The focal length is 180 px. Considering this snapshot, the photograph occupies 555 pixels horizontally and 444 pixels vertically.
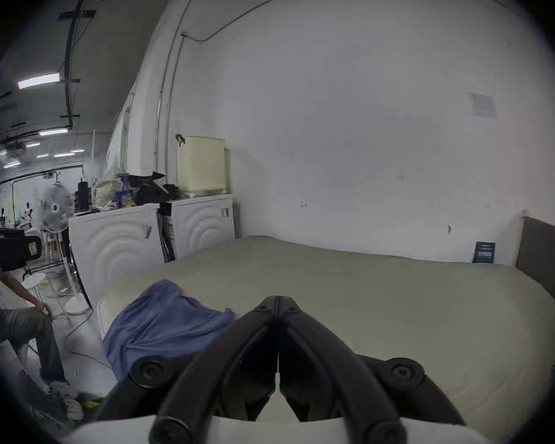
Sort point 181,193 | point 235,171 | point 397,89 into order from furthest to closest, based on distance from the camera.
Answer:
point 235,171
point 181,193
point 397,89

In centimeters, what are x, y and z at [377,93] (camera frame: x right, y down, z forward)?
(62.3, -80.2, 82.2)

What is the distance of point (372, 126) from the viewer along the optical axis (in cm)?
90.0

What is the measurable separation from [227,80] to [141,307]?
206.2cm

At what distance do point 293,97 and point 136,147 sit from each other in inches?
64.23

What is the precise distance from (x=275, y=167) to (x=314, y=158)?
1.054ft

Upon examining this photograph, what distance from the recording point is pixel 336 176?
109.0 cm

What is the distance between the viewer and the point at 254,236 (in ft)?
4.70

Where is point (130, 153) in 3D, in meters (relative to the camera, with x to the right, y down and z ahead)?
(-1.701, -0.777, 1.541)

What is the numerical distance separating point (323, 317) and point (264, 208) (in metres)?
1.07

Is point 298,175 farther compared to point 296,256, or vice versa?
point 298,175

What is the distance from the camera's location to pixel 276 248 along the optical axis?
115.0 cm

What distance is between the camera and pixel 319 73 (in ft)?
3.26

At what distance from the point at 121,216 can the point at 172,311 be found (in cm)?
64.7

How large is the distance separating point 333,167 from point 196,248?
107.9 centimetres

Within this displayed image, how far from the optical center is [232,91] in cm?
146.4

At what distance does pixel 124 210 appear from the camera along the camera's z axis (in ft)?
2.46

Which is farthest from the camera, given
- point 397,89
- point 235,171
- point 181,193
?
point 235,171

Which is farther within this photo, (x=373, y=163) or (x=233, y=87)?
(x=233, y=87)

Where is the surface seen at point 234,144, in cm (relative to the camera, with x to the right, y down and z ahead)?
(-39.9, -71.0, 153.9)

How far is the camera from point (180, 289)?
25.49 inches

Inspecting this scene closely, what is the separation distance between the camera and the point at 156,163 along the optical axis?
157.9cm

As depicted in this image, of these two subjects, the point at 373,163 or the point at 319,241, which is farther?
the point at 319,241
